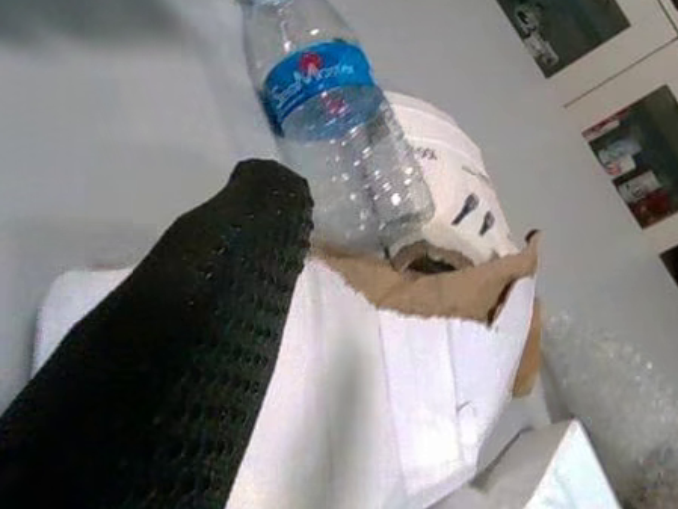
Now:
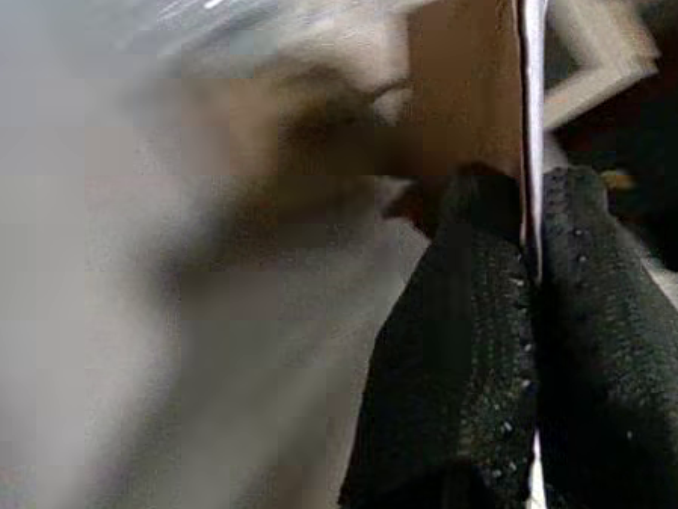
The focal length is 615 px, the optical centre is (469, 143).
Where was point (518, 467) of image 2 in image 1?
on the gripper
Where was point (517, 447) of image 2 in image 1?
on the gripper
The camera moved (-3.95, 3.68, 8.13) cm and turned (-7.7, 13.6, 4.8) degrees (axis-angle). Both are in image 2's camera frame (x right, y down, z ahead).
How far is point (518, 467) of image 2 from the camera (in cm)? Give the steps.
In image 1: it moves with the camera, so can't triangulate
Depth ≈ 5.6 cm
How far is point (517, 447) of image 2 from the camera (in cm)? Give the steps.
In image 1: it moves with the camera, so can't triangulate
Depth ≈ 5.6 cm
